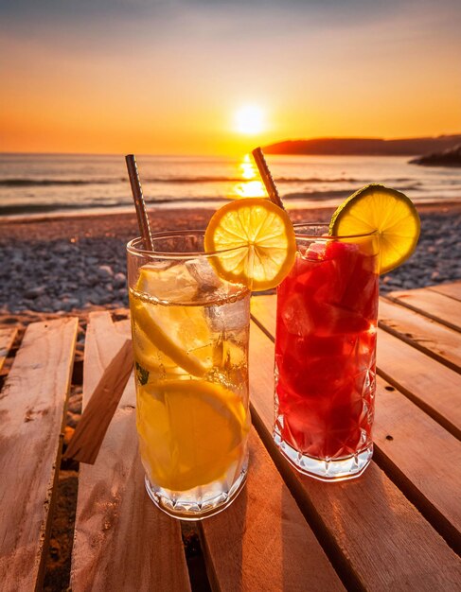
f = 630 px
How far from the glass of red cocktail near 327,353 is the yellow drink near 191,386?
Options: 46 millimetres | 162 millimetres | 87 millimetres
87 millimetres
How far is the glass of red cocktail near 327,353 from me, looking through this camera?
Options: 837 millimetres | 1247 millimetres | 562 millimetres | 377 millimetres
377 millimetres
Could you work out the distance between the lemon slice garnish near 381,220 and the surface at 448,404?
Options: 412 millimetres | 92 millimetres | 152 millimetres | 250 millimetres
152 millimetres
